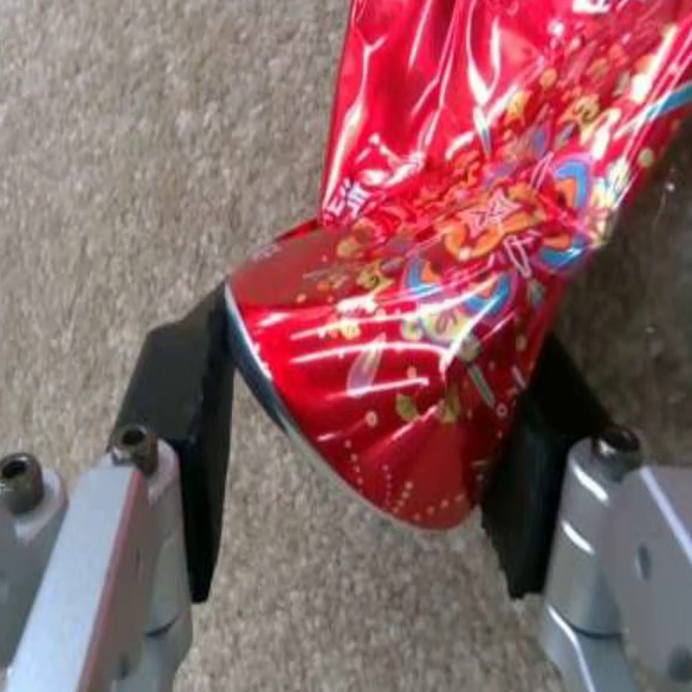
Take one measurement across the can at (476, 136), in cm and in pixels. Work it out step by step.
True size: about 5.5 cm
Opposite edges: (342, 58), (617, 217)
Apparent size = sqrt((617 - 342)^2 + (217 - 58)^2) = 318 px
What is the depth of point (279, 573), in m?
0.15
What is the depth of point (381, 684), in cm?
13.1
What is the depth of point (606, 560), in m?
0.07
